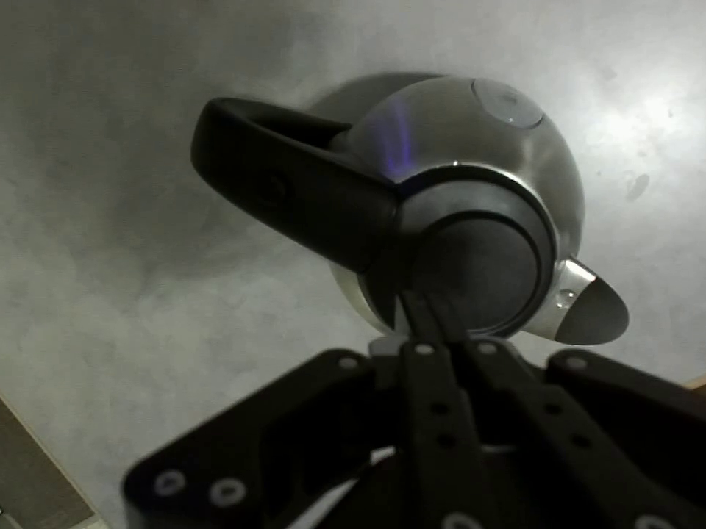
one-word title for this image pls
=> Kettle
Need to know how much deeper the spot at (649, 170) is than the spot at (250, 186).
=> 178 mm
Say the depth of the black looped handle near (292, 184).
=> 229 mm
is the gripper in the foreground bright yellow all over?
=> No, it's black.
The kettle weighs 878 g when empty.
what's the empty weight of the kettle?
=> The kettle weighs 878 g empty.
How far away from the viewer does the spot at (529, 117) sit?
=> 263 mm
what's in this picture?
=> A black gripper reaches over a silver metal kettle with a black handle and lid, sitting on a mottled grey surface.
